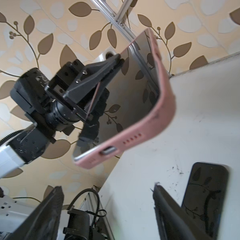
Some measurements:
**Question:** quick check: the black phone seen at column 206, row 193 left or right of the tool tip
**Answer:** right

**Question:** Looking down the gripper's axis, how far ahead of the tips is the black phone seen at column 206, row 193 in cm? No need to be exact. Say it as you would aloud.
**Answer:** twelve centimetres

